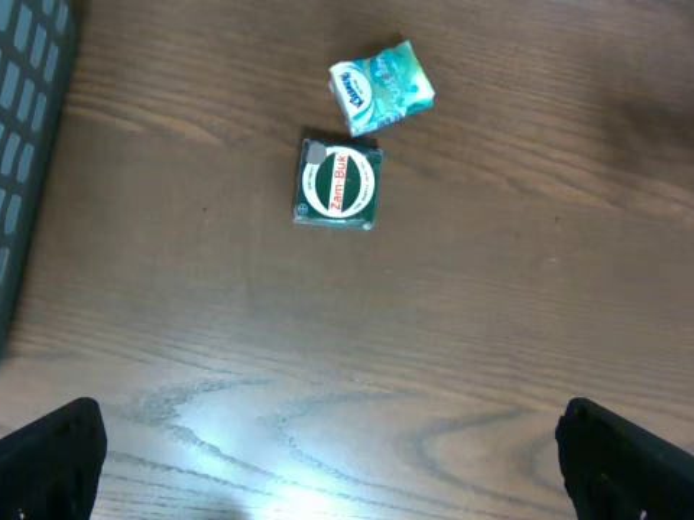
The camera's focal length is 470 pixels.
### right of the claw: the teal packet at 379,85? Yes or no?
yes

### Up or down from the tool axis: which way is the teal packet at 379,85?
up

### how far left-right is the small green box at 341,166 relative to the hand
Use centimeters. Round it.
1 centimeter to the right

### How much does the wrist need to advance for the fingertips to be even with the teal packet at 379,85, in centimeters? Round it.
about 31 centimeters

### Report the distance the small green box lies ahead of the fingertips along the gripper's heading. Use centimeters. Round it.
about 29 centimeters

